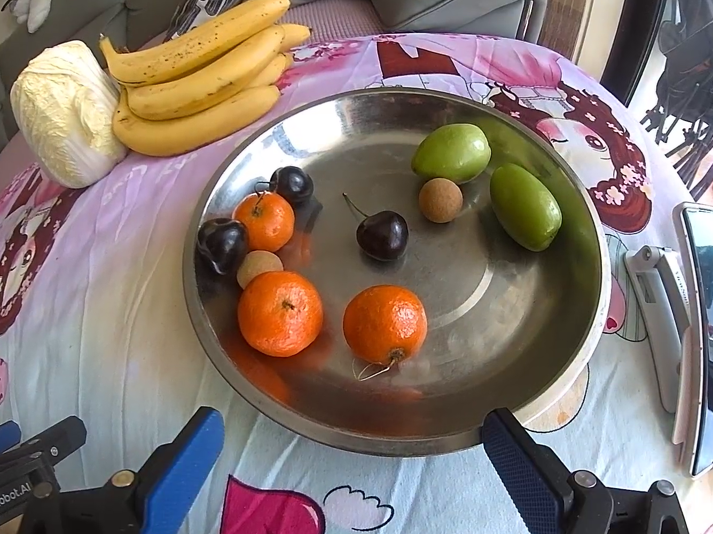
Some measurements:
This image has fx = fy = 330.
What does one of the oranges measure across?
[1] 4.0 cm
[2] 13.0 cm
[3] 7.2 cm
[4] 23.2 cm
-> [1] 4.0 cm
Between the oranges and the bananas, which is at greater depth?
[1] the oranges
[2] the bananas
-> [2] the bananas
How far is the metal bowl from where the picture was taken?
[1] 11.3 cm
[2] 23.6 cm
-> [1] 11.3 cm
